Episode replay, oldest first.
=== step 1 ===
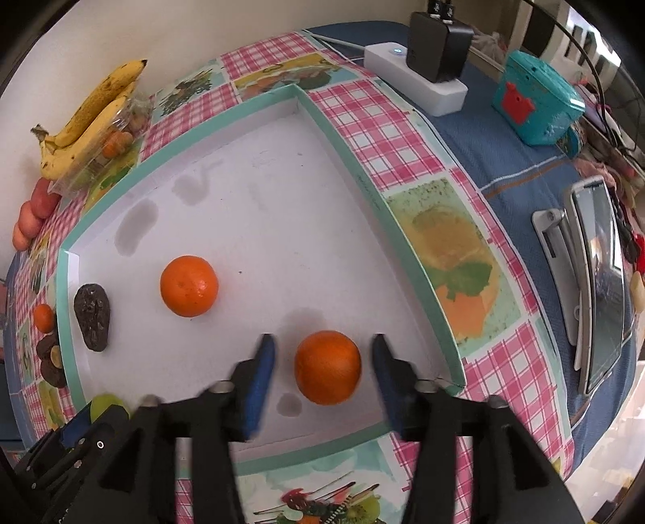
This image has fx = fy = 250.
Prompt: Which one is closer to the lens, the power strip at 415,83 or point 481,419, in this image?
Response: Point 481,419.

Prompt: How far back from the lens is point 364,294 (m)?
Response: Around 0.140 m.

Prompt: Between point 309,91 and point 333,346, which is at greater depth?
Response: Point 309,91.

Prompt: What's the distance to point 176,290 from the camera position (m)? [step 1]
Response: Around 0.121 m.

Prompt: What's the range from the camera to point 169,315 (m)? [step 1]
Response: Around 0.150 m.

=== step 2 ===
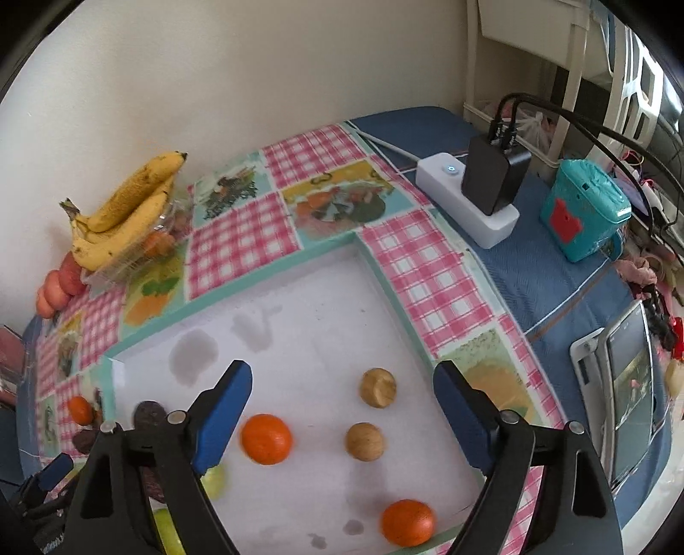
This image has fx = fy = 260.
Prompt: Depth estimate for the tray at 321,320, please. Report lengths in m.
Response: Around 0.205 m.

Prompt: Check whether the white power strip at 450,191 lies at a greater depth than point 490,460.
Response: Yes.

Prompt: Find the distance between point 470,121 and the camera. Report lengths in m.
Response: Around 0.372 m.

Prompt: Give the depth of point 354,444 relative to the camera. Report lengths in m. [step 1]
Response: Around 0.098 m.

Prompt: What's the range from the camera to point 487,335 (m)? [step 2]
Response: Around 0.184 m.

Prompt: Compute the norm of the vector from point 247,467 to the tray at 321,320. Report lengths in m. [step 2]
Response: Around 0.133 m.

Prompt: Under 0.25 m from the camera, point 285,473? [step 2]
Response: Yes.

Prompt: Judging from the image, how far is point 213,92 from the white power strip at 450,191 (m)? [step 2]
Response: Around 0.348 m.

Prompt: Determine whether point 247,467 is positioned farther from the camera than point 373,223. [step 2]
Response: No.

